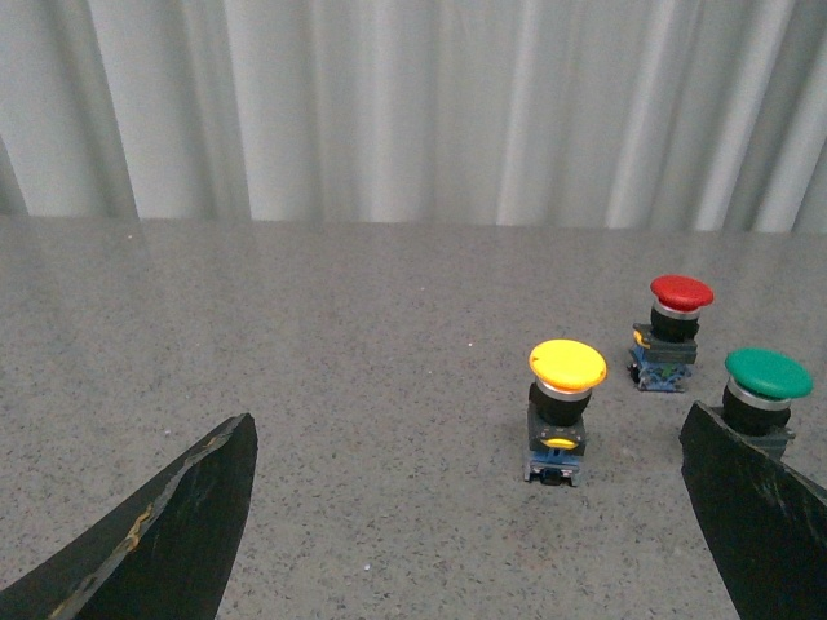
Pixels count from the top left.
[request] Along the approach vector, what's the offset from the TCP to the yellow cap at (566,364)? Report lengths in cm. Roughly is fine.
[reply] 14 centimeters.
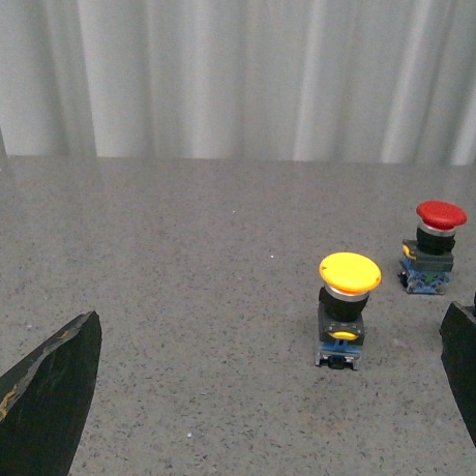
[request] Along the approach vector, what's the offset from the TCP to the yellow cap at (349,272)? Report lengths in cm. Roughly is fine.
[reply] 14 centimeters.
